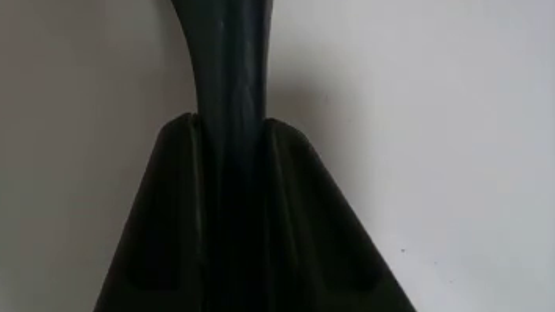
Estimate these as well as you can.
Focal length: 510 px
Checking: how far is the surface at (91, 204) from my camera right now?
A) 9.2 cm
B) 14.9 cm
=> B)
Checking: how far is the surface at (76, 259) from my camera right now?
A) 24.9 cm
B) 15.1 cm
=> B)
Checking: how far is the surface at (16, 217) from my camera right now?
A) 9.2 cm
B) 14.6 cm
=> B)
